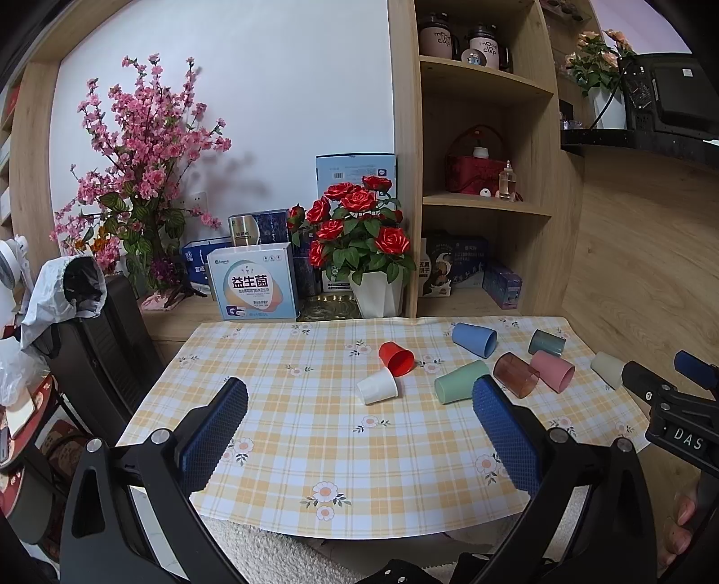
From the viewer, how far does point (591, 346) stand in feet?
1.892

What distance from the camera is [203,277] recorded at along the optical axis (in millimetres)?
991

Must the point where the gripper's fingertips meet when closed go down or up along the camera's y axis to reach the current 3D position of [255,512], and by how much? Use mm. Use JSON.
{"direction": "down", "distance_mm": 276}

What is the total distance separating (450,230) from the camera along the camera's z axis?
964 millimetres

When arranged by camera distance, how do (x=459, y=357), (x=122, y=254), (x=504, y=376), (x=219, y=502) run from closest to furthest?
(x=219, y=502), (x=504, y=376), (x=459, y=357), (x=122, y=254)

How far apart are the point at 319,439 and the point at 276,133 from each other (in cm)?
95.6

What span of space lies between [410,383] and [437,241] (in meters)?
0.500

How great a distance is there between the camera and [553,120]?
49.5cm

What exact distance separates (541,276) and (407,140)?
548 millimetres

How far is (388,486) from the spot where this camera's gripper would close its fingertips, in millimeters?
327

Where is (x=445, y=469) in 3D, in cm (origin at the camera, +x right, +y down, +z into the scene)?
(13.8, 26.9, 36.1)

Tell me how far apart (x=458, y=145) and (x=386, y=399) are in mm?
815

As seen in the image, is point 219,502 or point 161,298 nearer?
point 219,502

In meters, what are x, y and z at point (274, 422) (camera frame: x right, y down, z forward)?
(-0.153, 0.227, 0.459)

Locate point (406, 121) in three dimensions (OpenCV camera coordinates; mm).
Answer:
(128, -460, 608)

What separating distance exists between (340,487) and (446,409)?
0.806 feet

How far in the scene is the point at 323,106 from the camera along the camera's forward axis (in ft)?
2.608

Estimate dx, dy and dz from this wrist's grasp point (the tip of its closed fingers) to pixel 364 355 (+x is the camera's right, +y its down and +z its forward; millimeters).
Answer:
(15, 99, 510)

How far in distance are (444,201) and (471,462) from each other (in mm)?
552

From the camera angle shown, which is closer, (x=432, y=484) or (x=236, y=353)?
(x=432, y=484)

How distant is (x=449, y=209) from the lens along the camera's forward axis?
93.2 cm

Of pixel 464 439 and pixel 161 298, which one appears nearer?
pixel 464 439

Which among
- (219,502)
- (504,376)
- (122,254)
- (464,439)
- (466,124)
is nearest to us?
(219,502)

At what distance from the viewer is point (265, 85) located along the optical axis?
0.745m

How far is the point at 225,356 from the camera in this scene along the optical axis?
0.636m

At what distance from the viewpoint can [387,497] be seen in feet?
1.065

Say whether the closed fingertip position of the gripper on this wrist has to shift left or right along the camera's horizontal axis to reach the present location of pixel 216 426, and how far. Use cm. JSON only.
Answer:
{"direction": "left", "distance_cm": 4.9}
